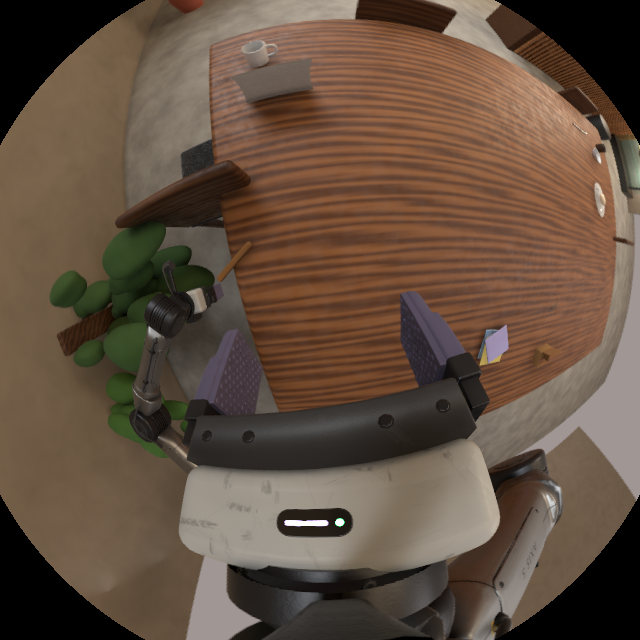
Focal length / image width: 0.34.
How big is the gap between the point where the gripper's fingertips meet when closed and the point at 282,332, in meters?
0.595

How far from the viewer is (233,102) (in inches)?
16.86

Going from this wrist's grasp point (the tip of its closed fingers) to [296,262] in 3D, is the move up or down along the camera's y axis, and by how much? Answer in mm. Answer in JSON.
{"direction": "up", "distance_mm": 180}

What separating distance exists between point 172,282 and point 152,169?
1.638 metres

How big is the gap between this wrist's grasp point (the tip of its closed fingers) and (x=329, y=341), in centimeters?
59.6

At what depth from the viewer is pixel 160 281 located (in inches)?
30.47

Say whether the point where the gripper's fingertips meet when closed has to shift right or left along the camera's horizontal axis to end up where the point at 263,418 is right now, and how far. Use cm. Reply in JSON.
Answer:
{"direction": "left", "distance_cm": 2.1}

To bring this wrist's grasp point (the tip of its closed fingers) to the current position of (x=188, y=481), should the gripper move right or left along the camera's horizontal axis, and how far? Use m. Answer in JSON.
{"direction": "left", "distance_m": 0.045}

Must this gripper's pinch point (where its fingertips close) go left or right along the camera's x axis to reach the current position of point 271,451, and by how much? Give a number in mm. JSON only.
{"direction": "left", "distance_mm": 16}

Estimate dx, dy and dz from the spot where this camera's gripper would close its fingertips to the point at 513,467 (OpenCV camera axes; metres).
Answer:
(0.233, 0.170, 0.017)

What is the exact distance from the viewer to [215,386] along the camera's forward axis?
92 millimetres

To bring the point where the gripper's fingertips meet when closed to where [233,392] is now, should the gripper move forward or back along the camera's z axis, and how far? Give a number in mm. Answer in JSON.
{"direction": "back", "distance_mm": 28}

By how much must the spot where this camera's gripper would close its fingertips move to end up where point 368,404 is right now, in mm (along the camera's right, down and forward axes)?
(13, 16, -69)

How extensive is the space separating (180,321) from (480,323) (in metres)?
0.967

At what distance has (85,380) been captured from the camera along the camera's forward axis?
759 mm

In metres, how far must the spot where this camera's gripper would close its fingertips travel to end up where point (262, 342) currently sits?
0.629

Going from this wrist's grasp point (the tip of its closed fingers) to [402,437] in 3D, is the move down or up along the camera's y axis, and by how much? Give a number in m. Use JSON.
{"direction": "down", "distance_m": 0.023}

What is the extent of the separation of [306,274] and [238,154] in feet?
1.471

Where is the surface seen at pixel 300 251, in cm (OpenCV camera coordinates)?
(-5.7, -20.1, 62.2)

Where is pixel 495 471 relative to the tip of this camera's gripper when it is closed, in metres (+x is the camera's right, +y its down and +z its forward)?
(0.225, 0.186, 0.039)
